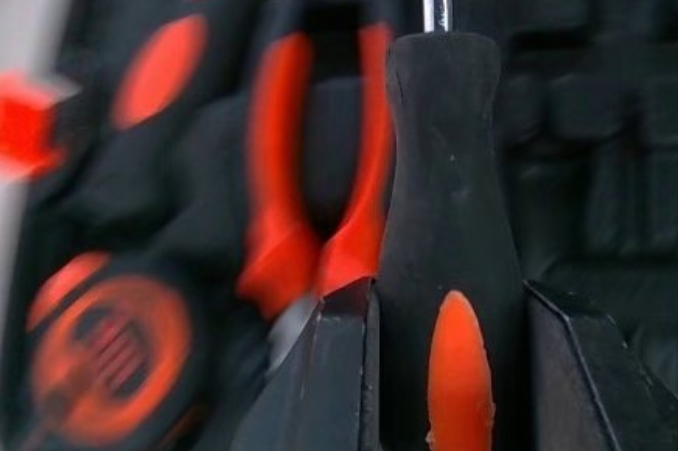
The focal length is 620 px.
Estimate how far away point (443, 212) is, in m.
0.093
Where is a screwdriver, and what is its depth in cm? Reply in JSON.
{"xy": [451, 342], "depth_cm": 8.6}
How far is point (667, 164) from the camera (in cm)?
15.6
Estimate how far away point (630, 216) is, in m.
0.156
